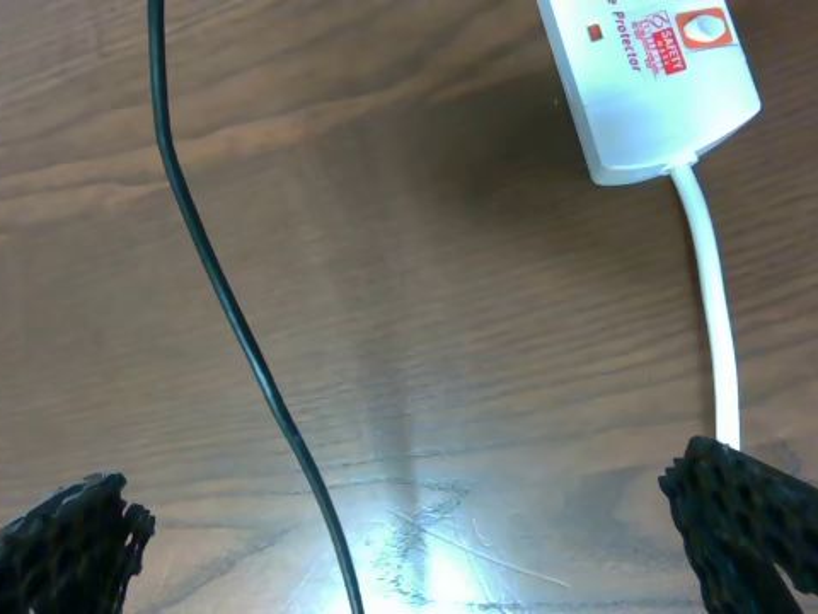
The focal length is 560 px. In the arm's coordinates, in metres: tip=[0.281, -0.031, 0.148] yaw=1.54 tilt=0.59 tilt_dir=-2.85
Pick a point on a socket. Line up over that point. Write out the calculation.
Socket: at (653, 77)
Where the gripper would land: (451, 426)
Error right in the picture ≈ 0.083 m
Error up in the picture ≈ 0.140 m
Picture right, in the arm's axes = (cos(yaw), sin(yaw)) = (cos(1.54), sin(1.54)) = (0.031, 1.000)
Picture up, in the arm's axes = (-sin(yaw), cos(yaw)) = (-1.000, 0.031)
Move = error right · picture right + error up · picture up = 0.083 · (0.031, 1.000) + 0.140 · (-1.000, 0.031) = (-0.137, 0.087) m
Target = tip + move = (0.281, -0.031) + (-0.137, 0.087) = (0.144, 0.056) m
Distance to move = √((-0.137)² + 0.087²) = 0.162 m
Lined up to begin with (within 0.02 m)? 0.162 ≥ 0.02, so no
